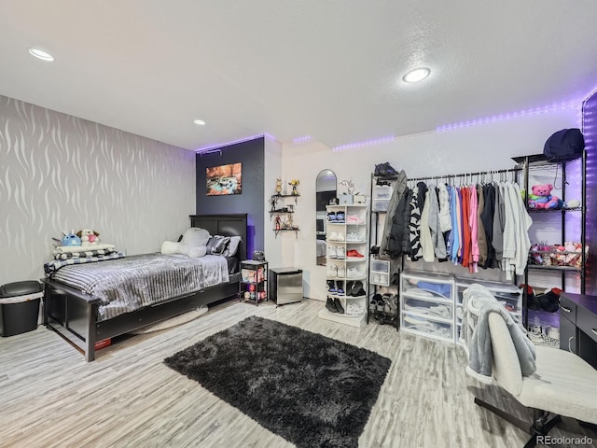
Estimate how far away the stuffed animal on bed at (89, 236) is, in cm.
329.6
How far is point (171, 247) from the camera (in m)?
3.883
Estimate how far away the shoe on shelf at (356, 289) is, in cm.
313.1
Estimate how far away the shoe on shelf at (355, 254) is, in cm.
319.5
